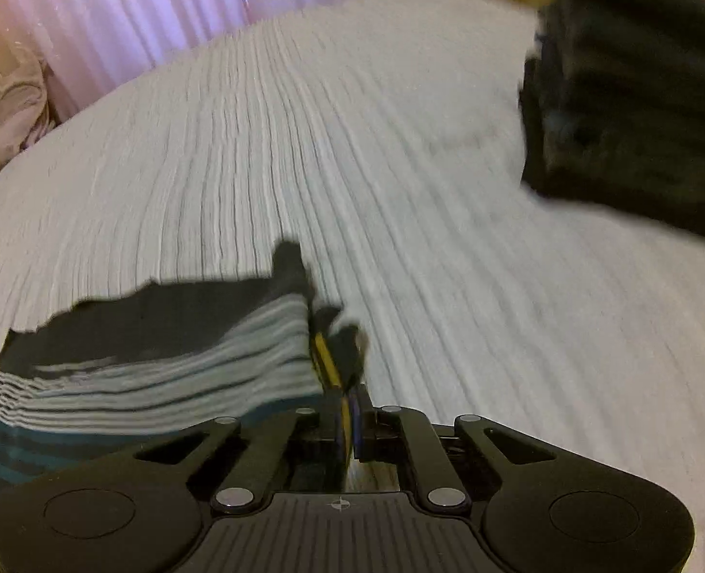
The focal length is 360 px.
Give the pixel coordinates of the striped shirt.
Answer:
(157, 354)

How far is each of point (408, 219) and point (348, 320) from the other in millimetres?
109

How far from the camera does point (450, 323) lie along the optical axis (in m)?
0.245

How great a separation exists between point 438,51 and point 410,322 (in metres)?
0.527

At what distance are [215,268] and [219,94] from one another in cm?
43.6

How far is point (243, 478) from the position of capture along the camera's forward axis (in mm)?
61

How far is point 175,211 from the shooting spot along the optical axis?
14.60 inches

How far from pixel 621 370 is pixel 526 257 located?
0.381 ft

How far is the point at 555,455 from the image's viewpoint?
6.6cm

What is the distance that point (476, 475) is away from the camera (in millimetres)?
69

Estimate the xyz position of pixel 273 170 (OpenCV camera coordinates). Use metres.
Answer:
(-0.086, -0.129, 0.378)

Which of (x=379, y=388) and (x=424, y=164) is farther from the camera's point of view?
(x=424, y=164)

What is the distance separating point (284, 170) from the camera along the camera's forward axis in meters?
0.372

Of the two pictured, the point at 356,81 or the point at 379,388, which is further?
the point at 356,81

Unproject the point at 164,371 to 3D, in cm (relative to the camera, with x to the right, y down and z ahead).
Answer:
(-12.2, 5.4, 20.8)

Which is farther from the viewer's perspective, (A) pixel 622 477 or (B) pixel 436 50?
(B) pixel 436 50

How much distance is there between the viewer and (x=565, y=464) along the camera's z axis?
0.061 m

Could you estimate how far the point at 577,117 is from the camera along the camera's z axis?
24.5 cm
